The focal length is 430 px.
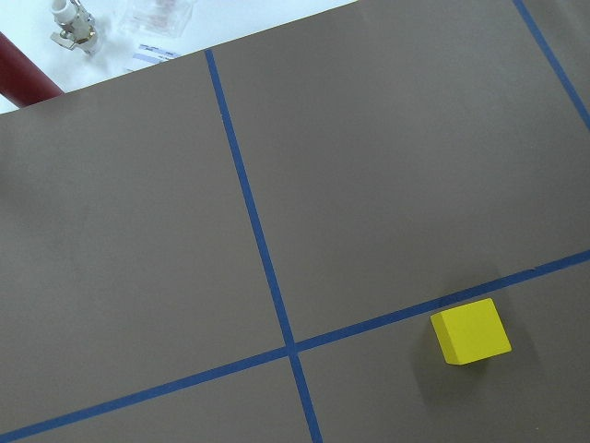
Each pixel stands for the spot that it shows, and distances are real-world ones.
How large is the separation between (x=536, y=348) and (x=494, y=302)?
0.191 ft

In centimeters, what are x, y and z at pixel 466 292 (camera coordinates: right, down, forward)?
(18.2, 7.3, 45.2)

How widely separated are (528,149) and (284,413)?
1.307 ft

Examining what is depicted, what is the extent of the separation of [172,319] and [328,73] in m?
0.353

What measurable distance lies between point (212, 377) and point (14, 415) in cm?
22.3

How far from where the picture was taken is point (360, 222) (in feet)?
1.590

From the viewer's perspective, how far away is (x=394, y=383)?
43.5 cm

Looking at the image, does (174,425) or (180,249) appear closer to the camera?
(174,425)

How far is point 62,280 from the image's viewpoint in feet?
1.640

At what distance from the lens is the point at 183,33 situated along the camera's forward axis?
0.694 metres

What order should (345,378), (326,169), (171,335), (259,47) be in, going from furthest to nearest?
(259,47) > (326,169) > (171,335) > (345,378)

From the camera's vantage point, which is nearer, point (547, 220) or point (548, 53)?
point (547, 220)

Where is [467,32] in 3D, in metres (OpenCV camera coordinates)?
(0.218, -0.241, 0.540)

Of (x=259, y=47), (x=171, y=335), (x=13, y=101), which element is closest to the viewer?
(x=171, y=335)

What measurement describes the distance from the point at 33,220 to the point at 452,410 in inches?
20.61

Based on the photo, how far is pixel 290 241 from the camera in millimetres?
486

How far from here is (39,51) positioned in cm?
71.3

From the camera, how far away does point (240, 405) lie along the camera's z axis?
1.454 ft

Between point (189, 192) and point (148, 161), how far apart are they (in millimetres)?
69

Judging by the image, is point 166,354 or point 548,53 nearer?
point 166,354

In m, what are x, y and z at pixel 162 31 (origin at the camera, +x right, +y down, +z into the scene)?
(-0.216, -0.313, 0.699)

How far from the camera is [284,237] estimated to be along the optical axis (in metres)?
0.488

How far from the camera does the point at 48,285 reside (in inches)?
19.66
